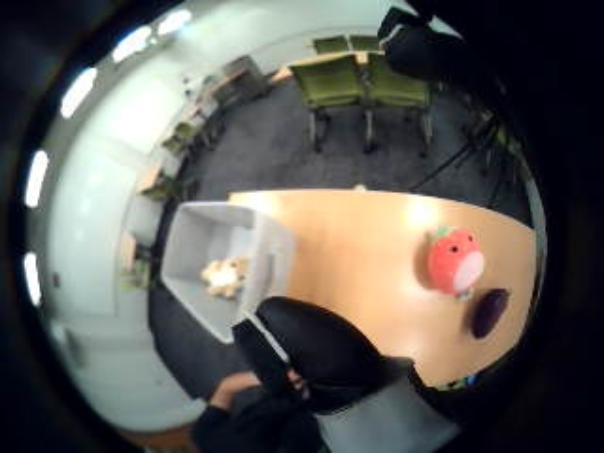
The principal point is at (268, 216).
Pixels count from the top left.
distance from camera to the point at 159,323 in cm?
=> 159.9 centimeters
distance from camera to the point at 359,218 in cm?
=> 31.3 centimeters
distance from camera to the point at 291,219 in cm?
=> 39.6 centimeters
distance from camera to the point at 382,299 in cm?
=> 23.6 centimeters
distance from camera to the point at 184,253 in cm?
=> 39.4 centimeters
